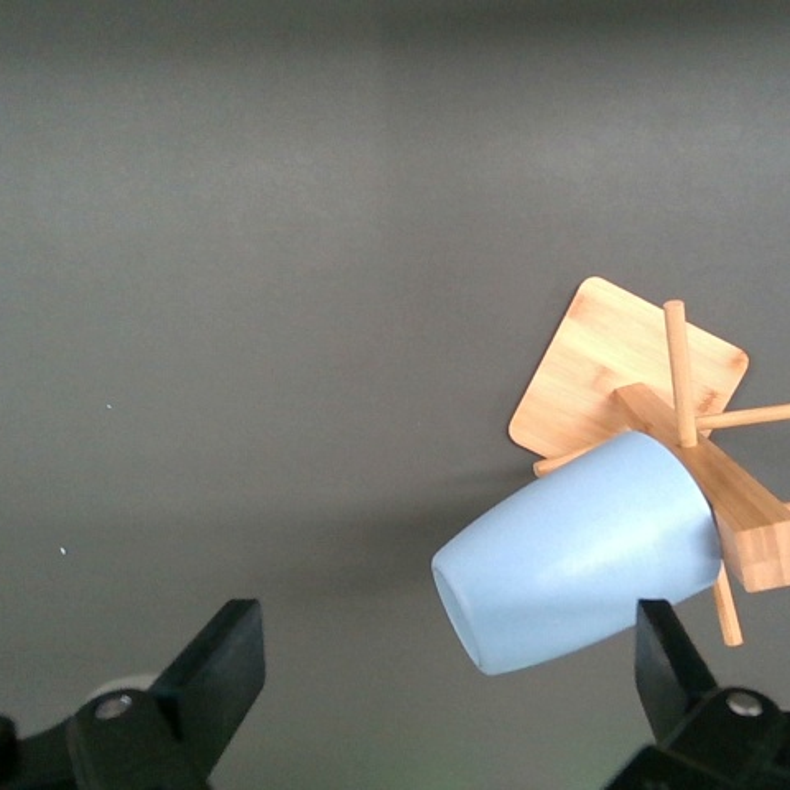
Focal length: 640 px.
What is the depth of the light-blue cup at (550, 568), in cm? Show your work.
Physical size: about 11.7 cm
Edges: (451, 619), (701, 492)
Size in the image = sqrt((701 - 451)^2 + (619 - 492)^2) = 280 px
Depth = focal length * physical size / size in the image = 640 * 11.7 / 280 = 26.7 cm
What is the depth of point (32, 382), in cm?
59.8
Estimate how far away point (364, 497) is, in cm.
59.4
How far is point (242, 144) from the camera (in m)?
0.557
